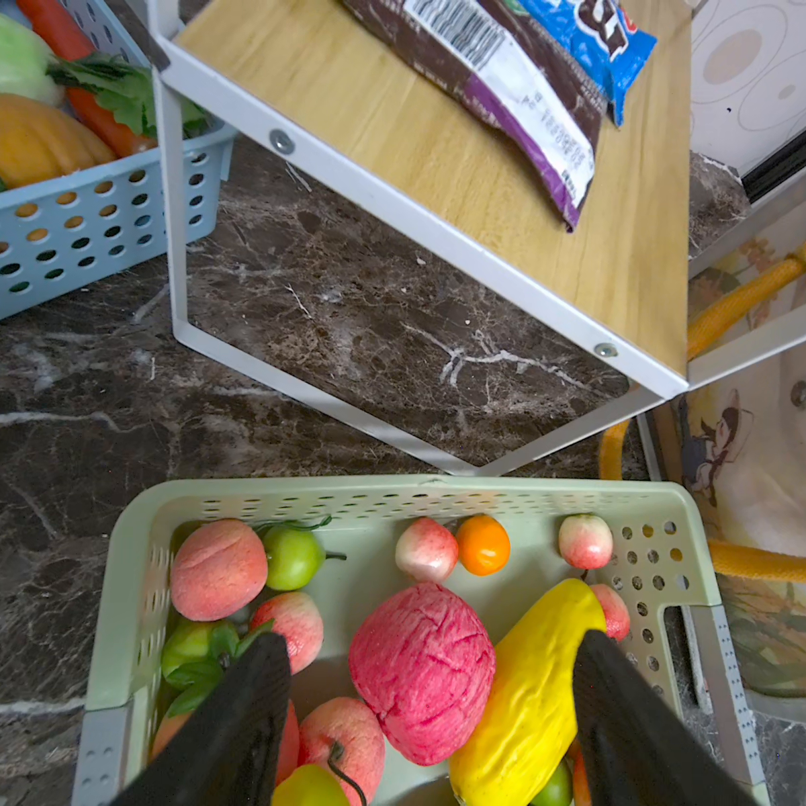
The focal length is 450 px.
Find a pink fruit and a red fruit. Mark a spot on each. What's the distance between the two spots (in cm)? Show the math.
Pink fruit: pixel (221, 563), depth ~ 18.9 cm
Red fruit: pixel (342, 723), depth ~ 20.0 cm
Difference in the image plane ~ 8.5 cm
Depth difference = 20.0 - 18.9 = 1.1 cm
Straight-line distance = sqrt(difference in the image plane**2 + depth difference**2) = sqrt(8.5**2 + 1.1**2) = 8.6 cm
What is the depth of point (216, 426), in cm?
25.1
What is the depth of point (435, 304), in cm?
34.3
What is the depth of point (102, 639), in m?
0.140
